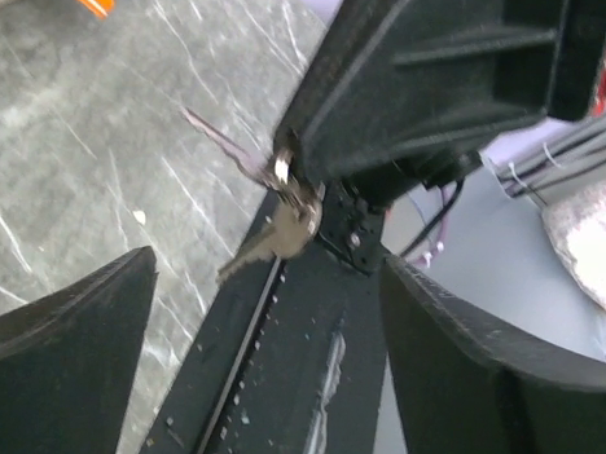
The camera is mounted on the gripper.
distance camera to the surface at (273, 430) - 33.0 cm.
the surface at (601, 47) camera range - 12.8 cm.
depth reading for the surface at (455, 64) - 13.0 cm.
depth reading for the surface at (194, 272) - 34.8 cm.
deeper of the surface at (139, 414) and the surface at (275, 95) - The surface at (275, 95).
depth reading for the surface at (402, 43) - 11.5 cm.
